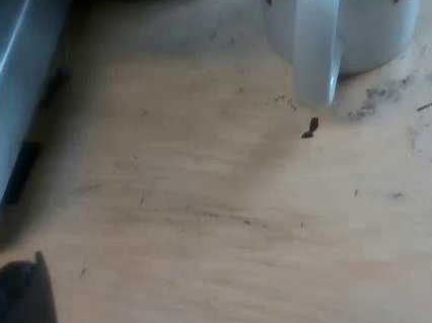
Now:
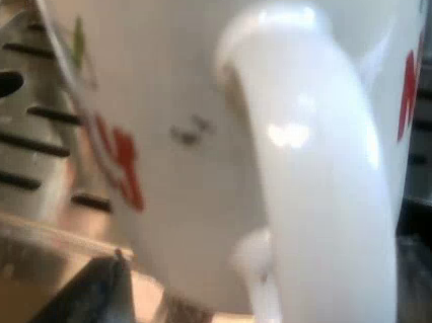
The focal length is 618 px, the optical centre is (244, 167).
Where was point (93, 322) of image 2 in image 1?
on the gripper
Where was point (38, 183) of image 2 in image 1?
out of view
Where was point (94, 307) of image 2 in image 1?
on the gripper
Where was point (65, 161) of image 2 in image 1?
out of view
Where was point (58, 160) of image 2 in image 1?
out of view
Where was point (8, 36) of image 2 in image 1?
out of view
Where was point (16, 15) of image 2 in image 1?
out of view
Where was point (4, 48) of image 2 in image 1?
out of view
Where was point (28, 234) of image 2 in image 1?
out of view
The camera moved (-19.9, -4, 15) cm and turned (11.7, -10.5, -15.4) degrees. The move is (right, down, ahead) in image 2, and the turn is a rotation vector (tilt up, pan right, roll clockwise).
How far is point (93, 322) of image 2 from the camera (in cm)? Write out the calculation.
Same point in image 1: it moves with the camera, so can't triangulate
Depth by eye ≈ 10.5 cm
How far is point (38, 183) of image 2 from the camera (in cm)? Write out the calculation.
Same point in image 1: out of view, so can't triangulate
Depth by eye ≈ 20.1 cm
